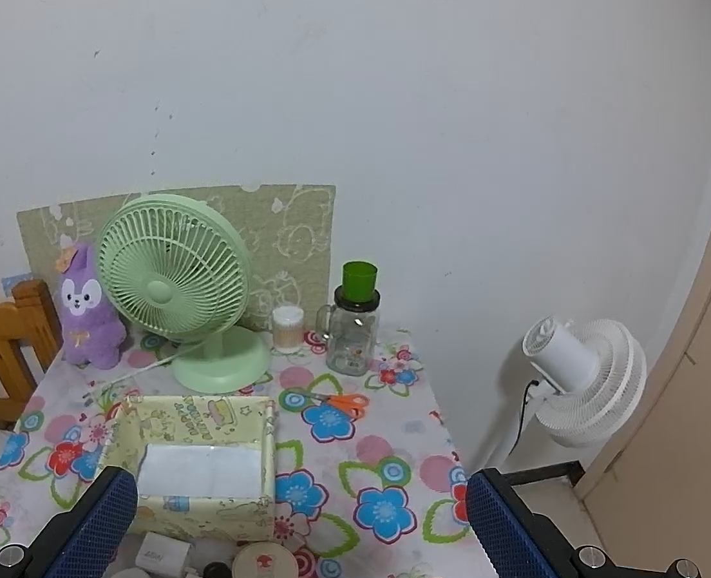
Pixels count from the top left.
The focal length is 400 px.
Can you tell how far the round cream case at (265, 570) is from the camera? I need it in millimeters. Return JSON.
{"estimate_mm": 339}
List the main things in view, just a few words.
Two fans, purple plush-like figure, glass jar, scissors, patterned box, flowery tablecloth
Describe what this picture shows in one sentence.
A table with a flowery cover holds a green fan, a purple bunny figure, a glass jar, scissors and an open box, with a white fan standing to the right and gripper fingers at the bottom.
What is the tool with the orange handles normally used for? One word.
Cutting
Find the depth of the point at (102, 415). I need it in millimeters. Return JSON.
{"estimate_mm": 507}
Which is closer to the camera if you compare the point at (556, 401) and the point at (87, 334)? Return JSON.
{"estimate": "point at (87, 334)"}
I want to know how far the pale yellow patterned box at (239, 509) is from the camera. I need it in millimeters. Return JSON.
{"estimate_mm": 333}
